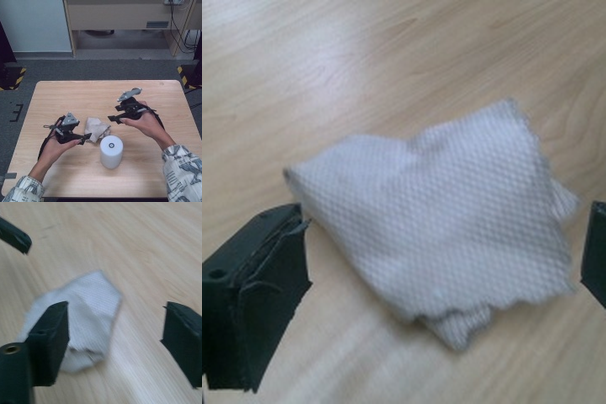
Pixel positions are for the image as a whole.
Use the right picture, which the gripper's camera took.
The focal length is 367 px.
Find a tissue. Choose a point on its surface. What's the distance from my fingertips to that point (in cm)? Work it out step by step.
Where the fingertips would meet: at (436, 226), depth ≈ 11.4 cm
Tissue: at (440, 219), depth ≈ 16.4 cm
Ahead = object depth - fingertip depth = 16.4 - 11.4 = 5.0 cm
Right of the fingertips ≈ 0.6 cm
Down from the fingertips ≈ 0.0 cm
Distance = √(ahead² + right² + down²) = √(5.0² + 0.6² + 0.0²) = 5.0 cm
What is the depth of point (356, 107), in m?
0.243
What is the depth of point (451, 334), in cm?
15.7
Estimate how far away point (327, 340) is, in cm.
15.9
